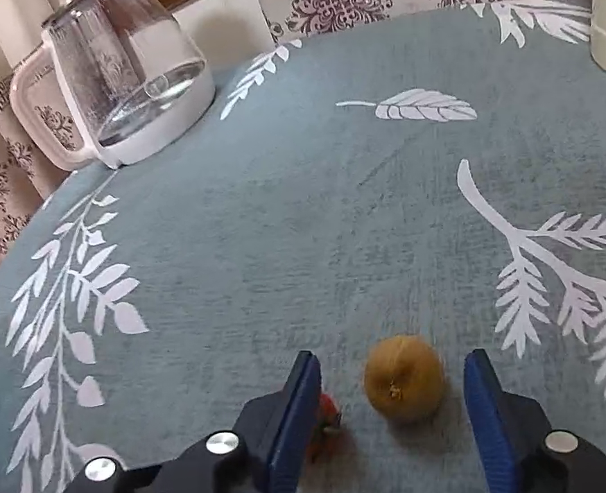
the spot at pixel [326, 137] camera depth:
27cm
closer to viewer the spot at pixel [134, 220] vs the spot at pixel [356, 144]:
the spot at pixel [356, 144]
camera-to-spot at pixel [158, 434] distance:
17cm
